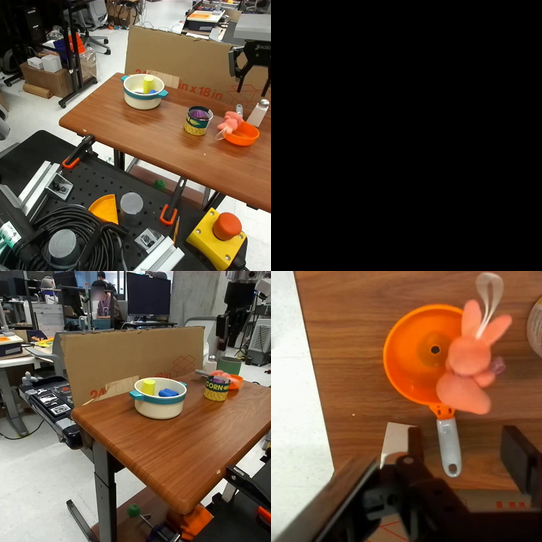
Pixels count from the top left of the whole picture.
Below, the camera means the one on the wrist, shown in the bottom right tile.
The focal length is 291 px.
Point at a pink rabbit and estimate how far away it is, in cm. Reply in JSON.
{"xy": [469, 360], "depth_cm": 22.5}
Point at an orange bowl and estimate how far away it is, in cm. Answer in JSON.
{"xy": [408, 357], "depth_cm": 27.0}
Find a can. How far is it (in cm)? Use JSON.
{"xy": [541, 321], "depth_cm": 21.6}
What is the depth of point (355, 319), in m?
0.27
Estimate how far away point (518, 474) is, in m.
0.15
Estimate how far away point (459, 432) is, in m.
0.31
